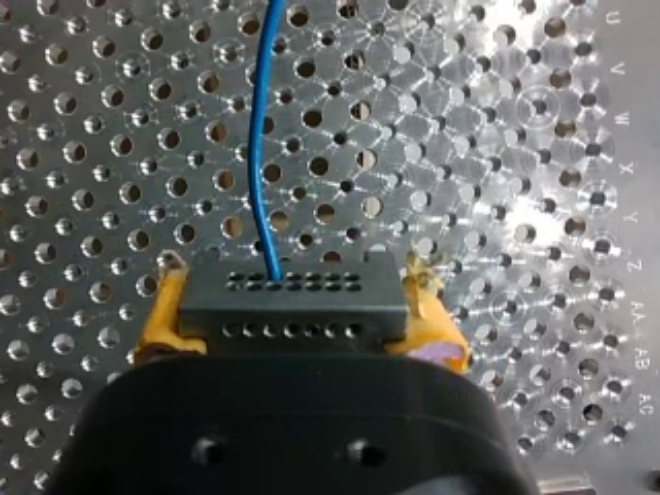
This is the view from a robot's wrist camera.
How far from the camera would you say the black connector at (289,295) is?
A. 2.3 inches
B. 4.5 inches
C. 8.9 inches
B
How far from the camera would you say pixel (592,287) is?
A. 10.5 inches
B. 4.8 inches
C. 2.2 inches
A
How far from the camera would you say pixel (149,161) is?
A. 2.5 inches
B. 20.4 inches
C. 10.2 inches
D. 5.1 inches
C
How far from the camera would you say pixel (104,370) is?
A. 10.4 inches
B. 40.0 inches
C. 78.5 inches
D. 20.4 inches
A
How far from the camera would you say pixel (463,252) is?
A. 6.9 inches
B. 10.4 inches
B
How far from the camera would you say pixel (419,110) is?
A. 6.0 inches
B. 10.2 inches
B
